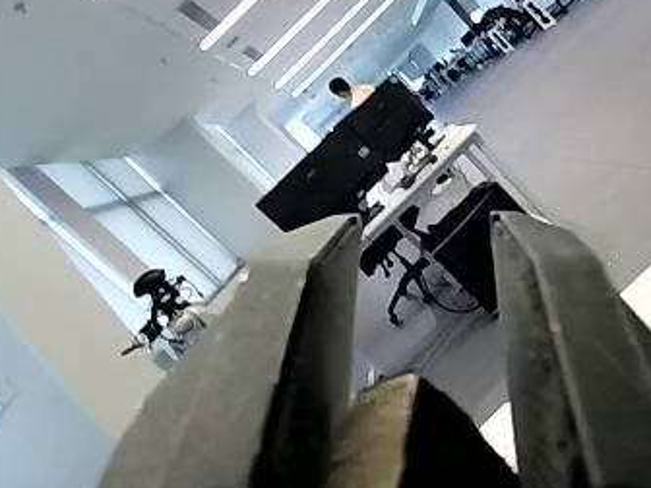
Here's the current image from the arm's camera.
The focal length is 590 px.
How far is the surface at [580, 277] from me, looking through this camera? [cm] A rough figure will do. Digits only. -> 7
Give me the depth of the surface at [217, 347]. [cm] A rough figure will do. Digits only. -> 7
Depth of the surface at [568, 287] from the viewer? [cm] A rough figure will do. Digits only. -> 7
